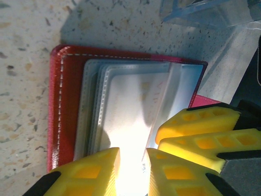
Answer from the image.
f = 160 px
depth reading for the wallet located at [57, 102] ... 60mm
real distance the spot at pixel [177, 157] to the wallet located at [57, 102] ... 59mm
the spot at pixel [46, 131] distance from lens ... 69mm
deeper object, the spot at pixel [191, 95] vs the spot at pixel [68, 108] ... The spot at pixel [191, 95]
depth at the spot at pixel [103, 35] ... 70mm
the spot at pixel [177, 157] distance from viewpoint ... 75mm
